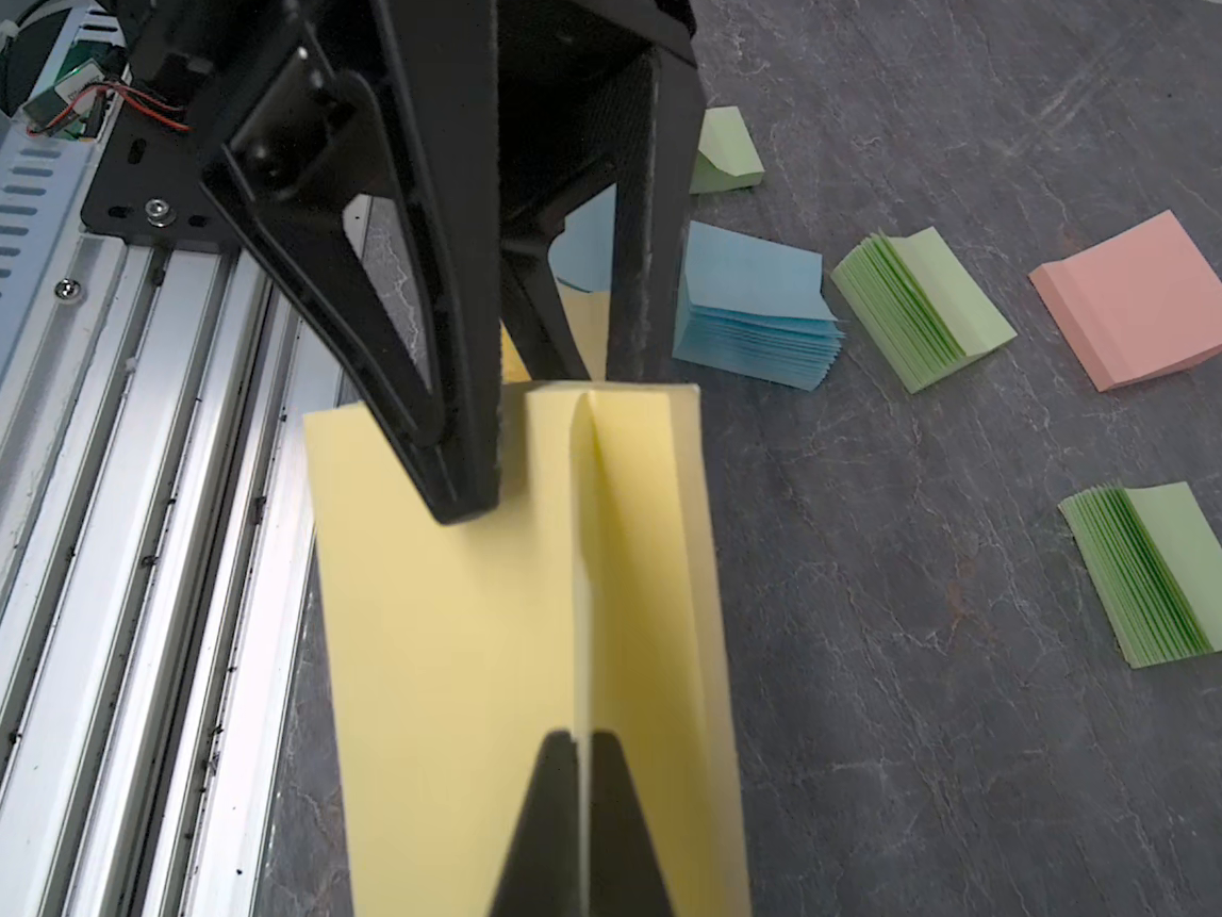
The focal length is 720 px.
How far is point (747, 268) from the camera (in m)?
0.37
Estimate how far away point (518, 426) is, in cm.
12.0
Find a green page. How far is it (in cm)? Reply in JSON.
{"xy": [727, 156], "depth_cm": 42.3}
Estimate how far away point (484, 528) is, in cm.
12.5
